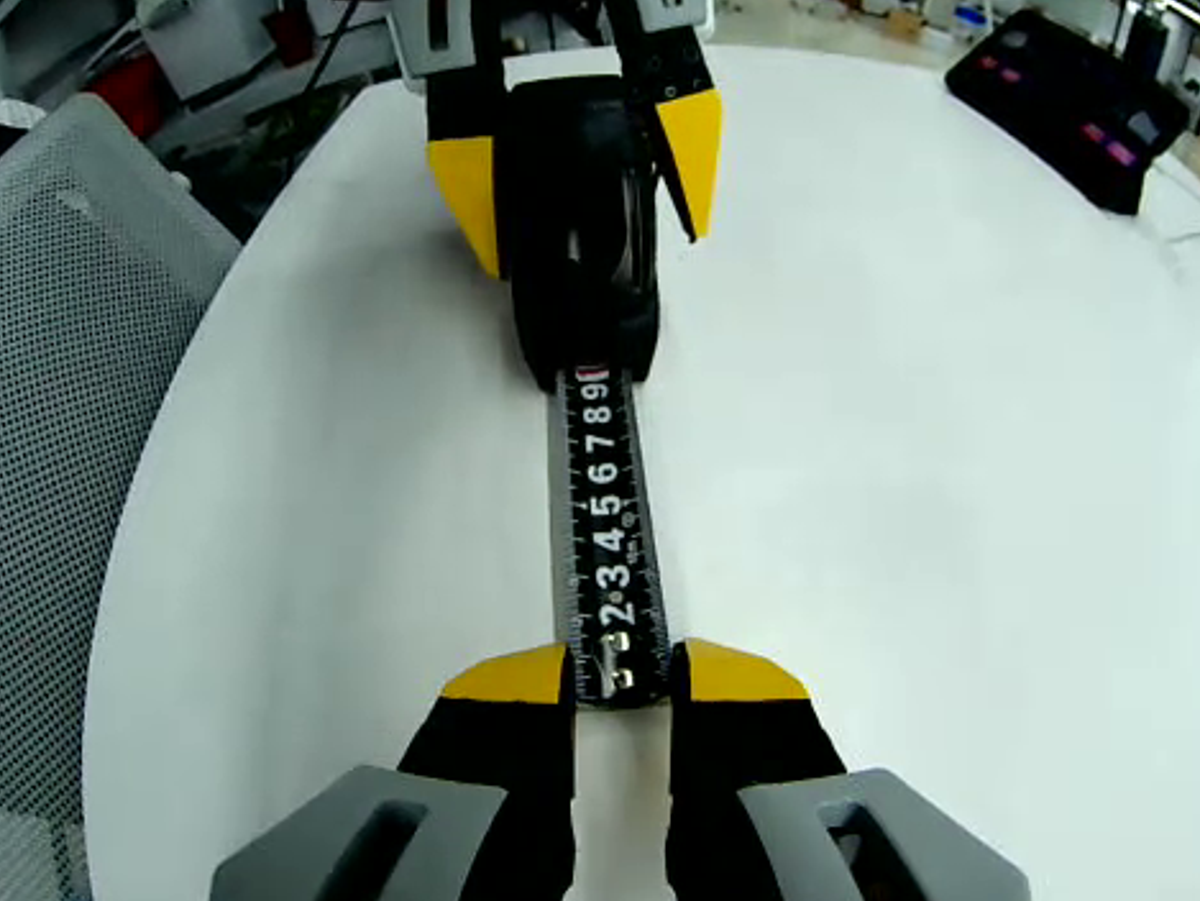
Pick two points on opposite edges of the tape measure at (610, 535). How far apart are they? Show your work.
True size ≈ 2.3 cm
Edges: (561, 543), (650, 530)
Apparent size = √((650 - 561)² + (543 - 530)²) = 90 px
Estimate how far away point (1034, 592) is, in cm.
12.5
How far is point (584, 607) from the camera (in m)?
0.124
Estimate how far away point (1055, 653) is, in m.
0.110
